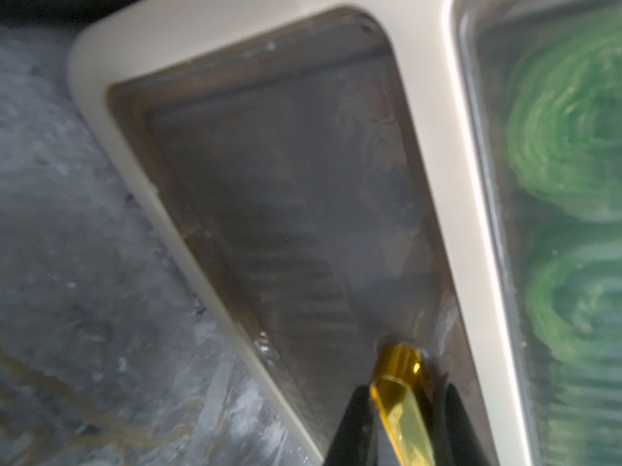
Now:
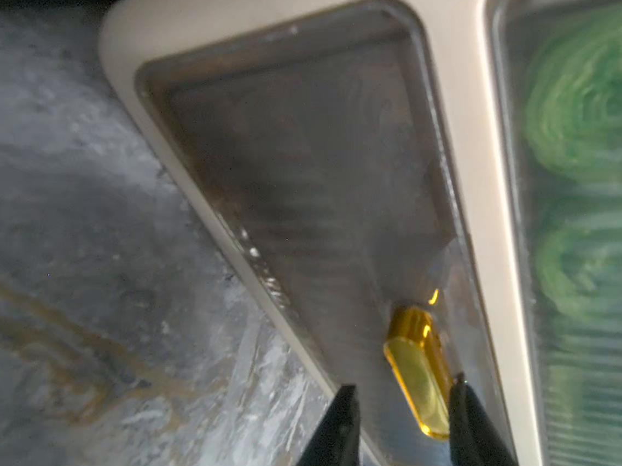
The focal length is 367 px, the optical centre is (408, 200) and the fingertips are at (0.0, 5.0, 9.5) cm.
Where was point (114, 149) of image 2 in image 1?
[80, 170]
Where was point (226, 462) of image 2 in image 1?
out of view
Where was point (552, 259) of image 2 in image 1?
[543, 297]
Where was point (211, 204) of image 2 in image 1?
[182, 230]
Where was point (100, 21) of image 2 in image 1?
[73, 40]
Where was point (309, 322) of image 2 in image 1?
[289, 362]
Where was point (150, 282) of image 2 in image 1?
[108, 313]
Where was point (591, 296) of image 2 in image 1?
[588, 340]
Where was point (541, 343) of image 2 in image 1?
[536, 393]
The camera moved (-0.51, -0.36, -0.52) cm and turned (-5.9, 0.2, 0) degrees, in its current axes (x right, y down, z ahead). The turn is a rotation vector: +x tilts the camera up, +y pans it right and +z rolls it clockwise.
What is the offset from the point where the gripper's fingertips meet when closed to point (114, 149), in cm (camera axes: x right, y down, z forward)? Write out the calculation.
Same point in image 1: (80, 170)
Lens distortion: small
Corrected for the turn = (80, 170) rotated by (5.9, -0.2, 0) degrees = (73, 131)
Disparity in x = 73 − 114 = -41 px
Pixels from centre = 73 − 408 = -335 px
Depth = (focal length × move right − pixels from centre × move ahead) ÷ disparity = (367 × (-0.51) − (-335) × (-0.52)) ÷ (-41) = (-187.17 − 174.2) ÷ (-41) = -361.37 ÷ (-41) = 8.8 cm
Right of the camera = (x − centre x) × depth ÷ focal length = (114 − 408) × 8.8 ÷ 367 = -7.0 cm
Down from the camera = (y − centre y) × depth ÷ focal length = (149 − 200) × 8.8 ÷ 367 = -1.2 cm
From the fingertips = (right, down, depth) − fingertips = (-7.0, -1.2, 8.8) − (0.0, 5.0, 9.5) = (-7.0, -6.2, -0.7) cm
Would closing now pinch that exact spot? no
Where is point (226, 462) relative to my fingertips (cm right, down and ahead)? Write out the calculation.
Same point in image 1: out of view, so can't triangulate
Depth ≈ 11.3 cm
Right of the camera ≈ -5.6 cm
Down from the camera ≈ 7.6 cm
From the fingertips = (right, down, depth) − fingertips = (-5.6, 7.6, 11.3) − (0.0, 5.0, 9.5) = (-5.6, 2.6, 1.8) cm
Would closing now pinch that exact spot? no
